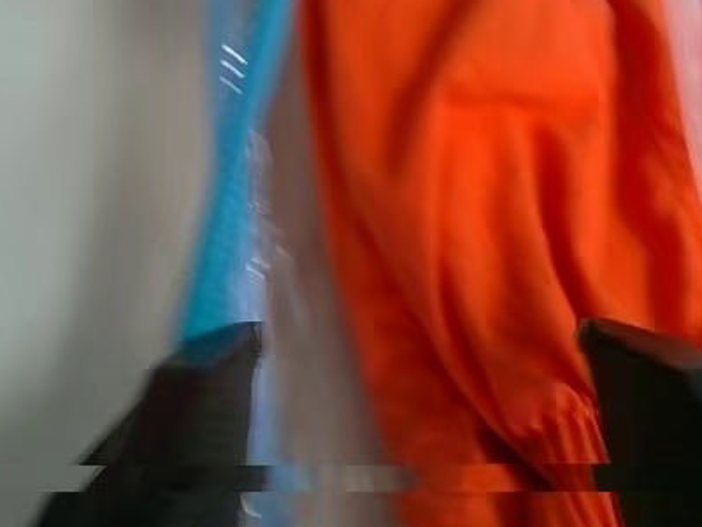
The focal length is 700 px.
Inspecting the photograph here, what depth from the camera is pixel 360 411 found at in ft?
0.385

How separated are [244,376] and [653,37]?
0.440 feet

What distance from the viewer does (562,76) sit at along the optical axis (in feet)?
0.486

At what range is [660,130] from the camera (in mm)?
167

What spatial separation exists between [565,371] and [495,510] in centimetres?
2.6

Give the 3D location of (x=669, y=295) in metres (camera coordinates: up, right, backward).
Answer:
(-0.007, 0.071, -0.153)

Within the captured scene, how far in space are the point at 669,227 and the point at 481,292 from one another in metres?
0.065

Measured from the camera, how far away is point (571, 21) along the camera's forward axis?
0.495 feet

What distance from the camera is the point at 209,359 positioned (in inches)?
3.27

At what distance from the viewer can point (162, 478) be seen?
67mm

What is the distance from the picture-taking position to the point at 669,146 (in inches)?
6.56

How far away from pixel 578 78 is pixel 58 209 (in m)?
0.109

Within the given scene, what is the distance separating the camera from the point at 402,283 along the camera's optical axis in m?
0.118

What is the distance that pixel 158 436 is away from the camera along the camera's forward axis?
0.071 m

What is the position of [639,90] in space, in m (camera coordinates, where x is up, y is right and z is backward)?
(0.042, 0.070, -0.167)

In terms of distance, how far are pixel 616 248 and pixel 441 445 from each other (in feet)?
0.222

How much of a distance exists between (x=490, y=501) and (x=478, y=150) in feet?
0.209

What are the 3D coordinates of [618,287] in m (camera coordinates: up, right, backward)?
(-0.005, 0.057, -0.147)
